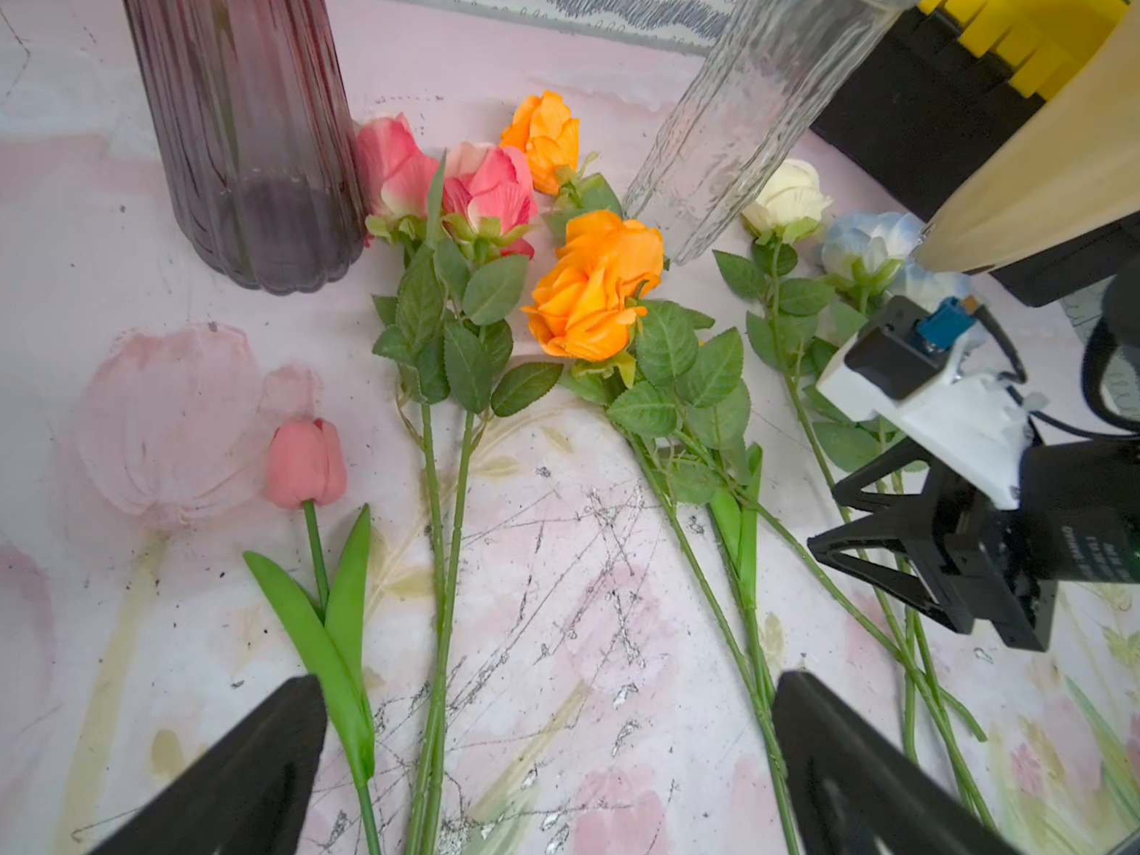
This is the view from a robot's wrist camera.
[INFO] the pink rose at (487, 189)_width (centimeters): 6
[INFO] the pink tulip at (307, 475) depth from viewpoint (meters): 0.24
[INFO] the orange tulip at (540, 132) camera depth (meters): 0.34
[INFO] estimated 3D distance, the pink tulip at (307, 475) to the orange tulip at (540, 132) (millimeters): 264
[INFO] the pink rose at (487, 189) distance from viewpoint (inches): 12
